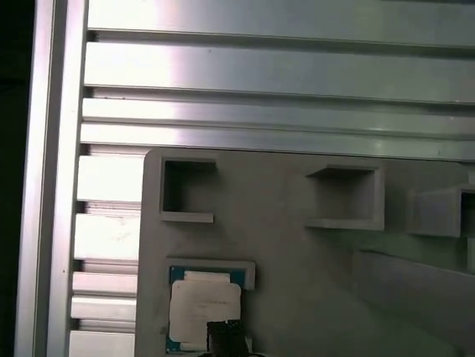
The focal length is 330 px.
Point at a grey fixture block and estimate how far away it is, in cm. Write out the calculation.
Location: (440, 212)
Edge pixels: (441, 189), (441, 235)
Size in the image = 235 − 189 = 46 px
Physical size ≈ 2.7 cm
Depth = focal length × physical size ÷ size in the image = 330 × 2.7 ÷ 46 = 19.4 cm
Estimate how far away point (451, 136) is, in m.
0.228
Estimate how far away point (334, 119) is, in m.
0.229
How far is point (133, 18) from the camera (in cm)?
23.1
